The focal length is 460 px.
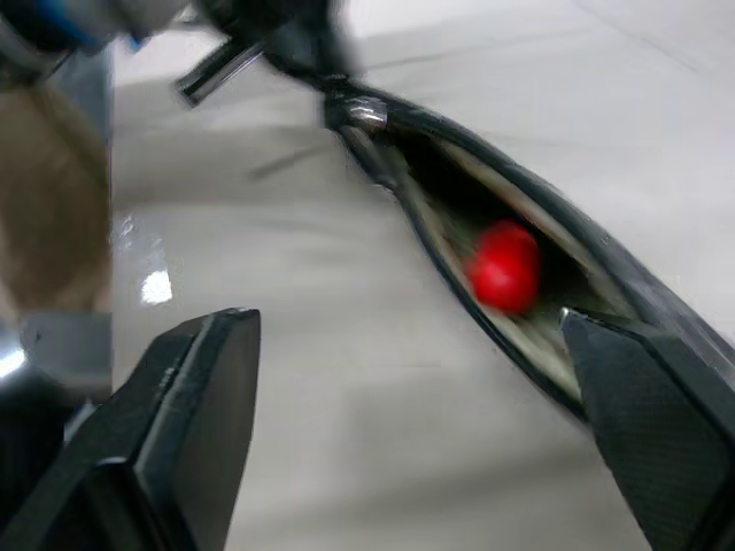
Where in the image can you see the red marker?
(502, 266)

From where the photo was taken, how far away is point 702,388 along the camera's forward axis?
64 mm

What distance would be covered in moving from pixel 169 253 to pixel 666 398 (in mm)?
248

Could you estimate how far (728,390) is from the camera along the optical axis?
6.4cm

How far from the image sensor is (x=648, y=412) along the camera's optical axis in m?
0.071

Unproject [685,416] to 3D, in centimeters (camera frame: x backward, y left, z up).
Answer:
(-6.4, -4.6, -2.0)

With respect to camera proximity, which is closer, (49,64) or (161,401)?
(161,401)

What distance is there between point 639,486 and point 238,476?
6.7 cm

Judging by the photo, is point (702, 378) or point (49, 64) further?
point (49, 64)

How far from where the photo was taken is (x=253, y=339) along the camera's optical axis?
3.46 inches

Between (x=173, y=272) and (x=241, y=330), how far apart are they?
0.615ft

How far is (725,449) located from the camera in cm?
5.7

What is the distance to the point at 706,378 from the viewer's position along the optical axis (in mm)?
66

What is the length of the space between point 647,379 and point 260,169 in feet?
0.831

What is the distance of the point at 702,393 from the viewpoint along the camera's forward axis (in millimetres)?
63

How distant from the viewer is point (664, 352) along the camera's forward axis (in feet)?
0.231

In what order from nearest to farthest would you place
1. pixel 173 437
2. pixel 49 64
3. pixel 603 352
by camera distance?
1. pixel 173 437
2. pixel 603 352
3. pixel 49 64

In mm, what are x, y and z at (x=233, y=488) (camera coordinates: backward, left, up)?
(-74, 21, -35)
